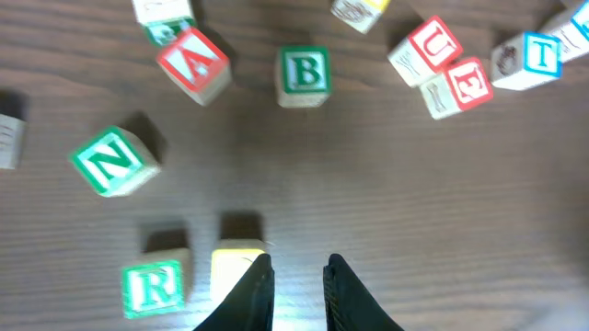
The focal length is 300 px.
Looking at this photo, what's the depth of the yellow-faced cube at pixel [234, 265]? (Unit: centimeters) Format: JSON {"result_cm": 16.9}
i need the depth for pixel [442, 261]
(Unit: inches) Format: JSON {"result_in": 8.8}
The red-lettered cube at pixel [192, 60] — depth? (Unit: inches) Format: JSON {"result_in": 6.8}
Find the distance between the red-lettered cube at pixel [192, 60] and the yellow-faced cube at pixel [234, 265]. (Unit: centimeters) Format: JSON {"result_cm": 12.0}
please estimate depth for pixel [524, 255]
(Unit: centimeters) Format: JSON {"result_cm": 23.7}
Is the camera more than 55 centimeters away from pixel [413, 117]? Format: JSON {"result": false}
